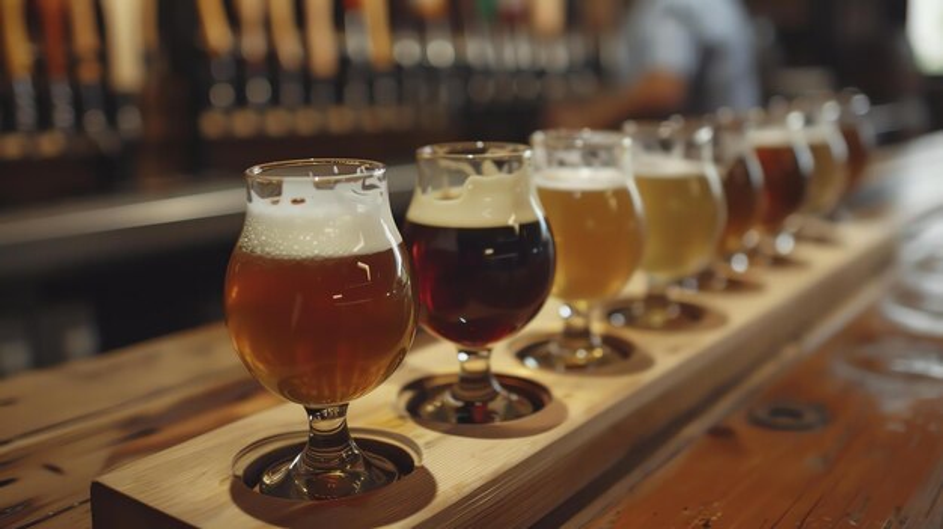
How wide does the beer glass at pixel x=321, y=311 measure in meters?
Around 0.064 meters across.
From this vantage point, how far off is the glass rim at pixel x=351, y=175 in meters?
I'd say 0.510 meters.
I'd like the real length of the beer glass at pixel x=321, y=311, please. Use meters.
close to 0.115 meters
